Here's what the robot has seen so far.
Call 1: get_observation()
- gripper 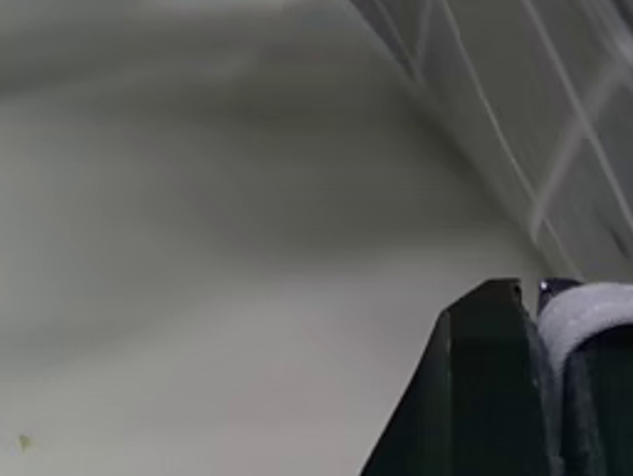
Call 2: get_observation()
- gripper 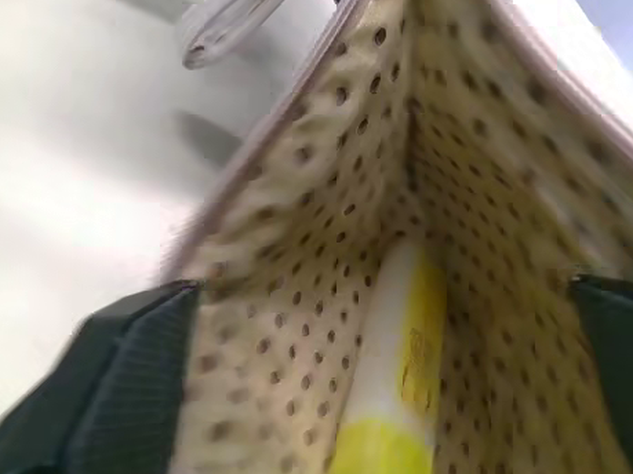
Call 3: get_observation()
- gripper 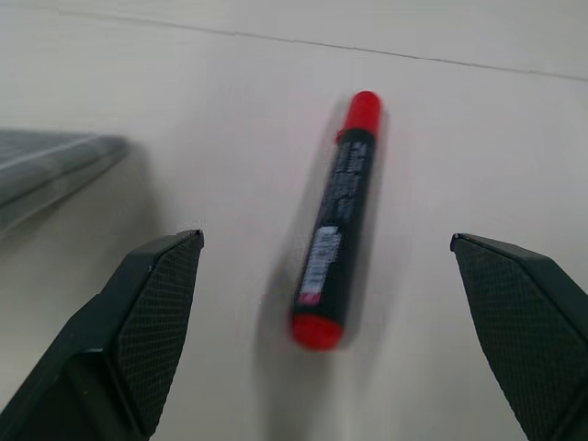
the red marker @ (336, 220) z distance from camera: 13.9 centimetres
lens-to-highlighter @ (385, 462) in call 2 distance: 12.4 centimetres
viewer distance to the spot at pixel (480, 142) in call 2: 11.1 centimetres
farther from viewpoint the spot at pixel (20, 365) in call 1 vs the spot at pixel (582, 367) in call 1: the spot at pixel (20, 365) in call 1
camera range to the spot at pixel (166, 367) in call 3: 7.4 centimetres
